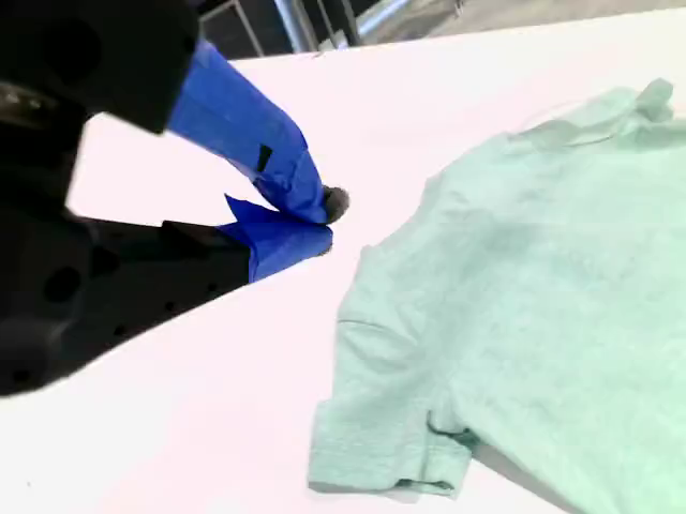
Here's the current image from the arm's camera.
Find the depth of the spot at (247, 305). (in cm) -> 26.6
